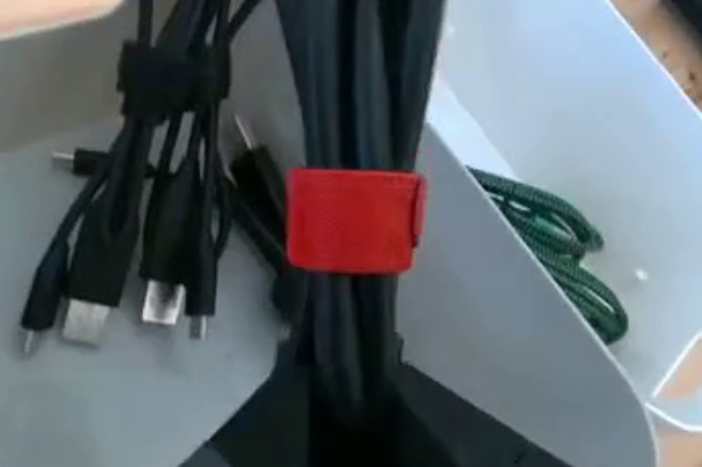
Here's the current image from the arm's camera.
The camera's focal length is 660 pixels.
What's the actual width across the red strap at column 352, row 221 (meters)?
Best guess: 0.018 meters.
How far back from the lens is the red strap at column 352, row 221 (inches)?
Roughly 3.3 inches.
